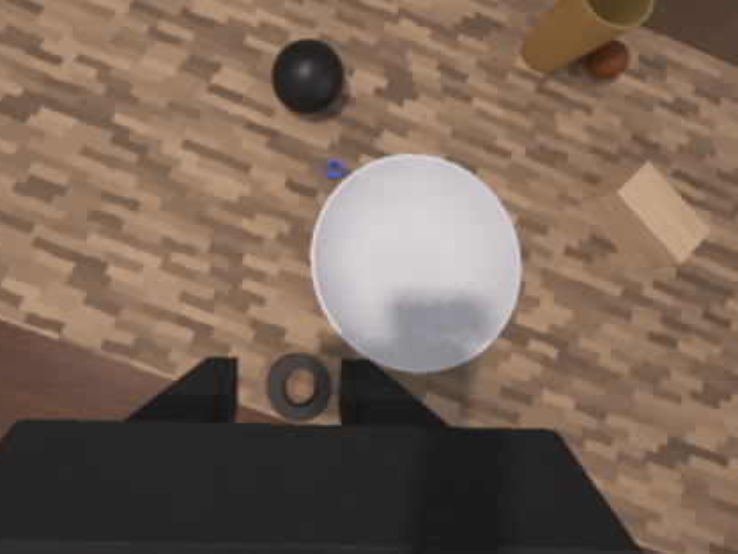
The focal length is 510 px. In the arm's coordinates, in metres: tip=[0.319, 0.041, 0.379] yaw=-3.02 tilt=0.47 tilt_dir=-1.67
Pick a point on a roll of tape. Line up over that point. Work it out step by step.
Roll of tape: pixel (312, 402)
Where the gripper would land: (250, 328)
Gap right in the picture ≈ 0.054 m
Gap up in the picture ≈ -0.061 m
Picture right, in the arm's axes = (cos(yaw), sin(yaw)) = (cos(-3.02), sin(-3.02)) = (-0.993, -0.121)
Picture up, in the arm's axes = (-sin(yaw), cos(yaw)) = (0.121, -0.993)
Move = gap right * picture right + gap up * picture up = 0.054 * (-0.993, -0.121) + (-0.061) * (0.121, -0.993) = (-0.061, 0.054) m
Target = tip + move = (0.319, 0.041) + (-0.061, 0.054) = (0.258, 0.095) m
Length of the move = sqrt((-0.061)^2 + 0.054^2) = 0.081 m
Lined up to begin with (within 0.02 m)? 0.081 >= 0.02, so no
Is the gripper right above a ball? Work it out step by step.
Ball: pixel (307, 76)
Where the gripper would land: (250, 328)
Gap right in the picture ≈ 0.037 m
Gap up in the picture ≈ 0.214 m
Picture right, in the arm's axes = (cos(yaw), sin(yaw)) = (cos(-3.02), sin(-3.02)) = (-0.993, -0.121)
Picture up, in the arm's axes = (-sin(yaw), cos(yaw)) = (0.121, -0.993)
Move = gap right * picture right + gap up * picture up = 0.037 * (-0.993, -0.121) + 0.214 * (0.121, -0.993) = (-0.011, -0.217) m
Target = tip + move = (0.319, 0.041) + (-0.011, -0.217) = (0.308, -0.176) m
Length of the move = sqrt((-0.011)^2 + (-0.217)^2) = 0.217 m
Lined up (within 0.02 m)? 0.217 >= 0.02, so no
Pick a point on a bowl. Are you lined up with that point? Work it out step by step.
Bowl: pixel (416, 262)
Where the gripper would land: (250, 328)
Gap right in the picture ≈ 0.155 m
Gap up in the picture ≈ 0.064 m
Picture right, in the arm's axes = (cos(yaw), sin(yaw)) = (cos(-3.02), sin(-3.02)) = (-0.993, -0.121)
Picture up, in the arm's axes = (-sin(yaw), cos(yaw)) = (0.121, -0.993)
Move = gap right * picture right + gap up * picture up = 0.155 * (-0.993, -0.121) + 0.064 * (0.121, -0.993) = (-0.146, -0.082) m
Target = tip + move = (0.319, 0.041) + (-0.146, -0.082) = (0.173, -0.041) m
Length of the move = sqrt((-0.146)^2 + (-0.082)^2) = 0.167 m
Lined up (within 0.02 m)? 0.167 >= 0.02, so no
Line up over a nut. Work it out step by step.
Nut: pixel (335, 163)
Where the gripper would land: (250, 328)
Gap right in the picture ≈ 0.074 m
Gap up in the picture ≈ 0.155 m
Picture right, in the arm's axes = (cos(yaw), sin(yaw)) = (cos(-3.02), sin(-3.02)) = (-0.993, -0.121)
Picture up, in the arm's axes = (-sin(yaw), cos(yaw)) = (0.121, -0.993)
Move = gap right * picture right + gap up * picture up = 0.074 * (-0.993, -0.121) + 0.155 * (0.121, -0.993) = (-0.055, -0.163) m
Target = tip + move = (0.319, 0.041) + (-0.055, -0.163) = (0.264, -0.122) m
Length of the move = sqrt((-0.055)^2 + (-0.163)^2) = 0.172 m
Lined up to begin with (within 0.02 m)? 0.172 >= 0.02, so no
